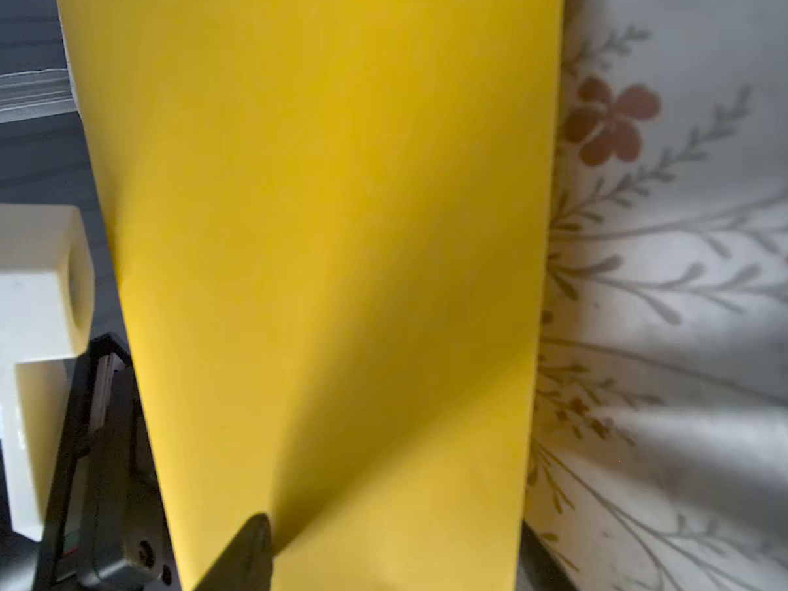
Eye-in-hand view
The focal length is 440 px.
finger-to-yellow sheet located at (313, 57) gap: 9.0 centimetres
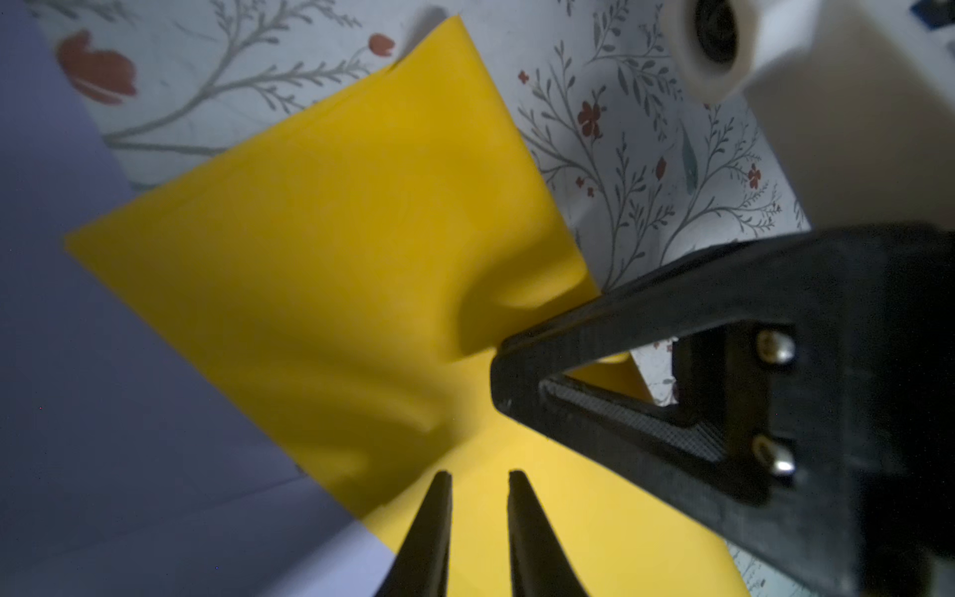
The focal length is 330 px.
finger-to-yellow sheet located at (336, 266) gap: 6.9 centimetres
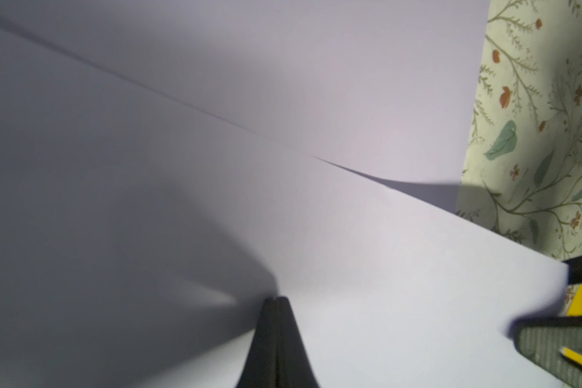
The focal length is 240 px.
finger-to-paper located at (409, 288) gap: 7.4 centimetres
